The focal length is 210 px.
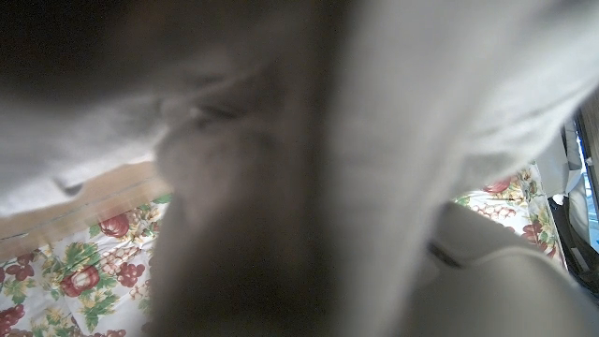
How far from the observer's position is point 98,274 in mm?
503

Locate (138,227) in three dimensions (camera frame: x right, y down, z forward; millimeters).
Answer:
(-405, 111, 520)

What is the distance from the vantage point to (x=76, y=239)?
0.497 m

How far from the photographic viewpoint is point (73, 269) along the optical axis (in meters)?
0.495

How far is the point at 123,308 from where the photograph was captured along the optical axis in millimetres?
510

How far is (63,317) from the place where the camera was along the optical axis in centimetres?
49.7

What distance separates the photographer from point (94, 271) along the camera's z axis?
50.2cm

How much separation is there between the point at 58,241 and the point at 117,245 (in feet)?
0.409

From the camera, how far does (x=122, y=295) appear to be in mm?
510

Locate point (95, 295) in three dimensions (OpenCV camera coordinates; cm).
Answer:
(-49.5, 25.9, 50.2)

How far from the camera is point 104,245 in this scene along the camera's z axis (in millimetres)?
506

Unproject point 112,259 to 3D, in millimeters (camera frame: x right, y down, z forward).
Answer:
(-460, 183, 509)

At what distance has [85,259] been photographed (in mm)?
499
